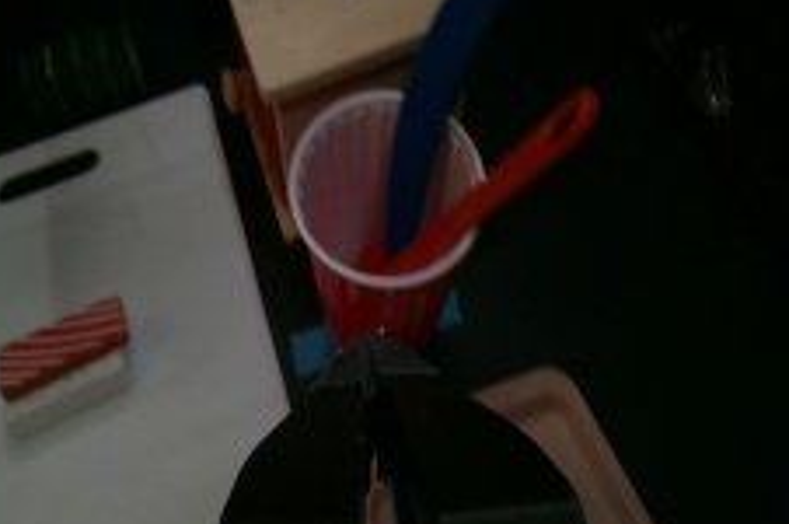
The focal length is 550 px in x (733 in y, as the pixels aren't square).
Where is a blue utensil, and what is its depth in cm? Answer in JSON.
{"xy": [441, 61], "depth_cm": 27.6}
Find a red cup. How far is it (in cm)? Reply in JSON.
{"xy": [336, 179], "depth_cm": 32.4}
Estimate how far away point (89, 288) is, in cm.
39.0
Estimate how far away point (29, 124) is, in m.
0.472
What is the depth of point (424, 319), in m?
0.294
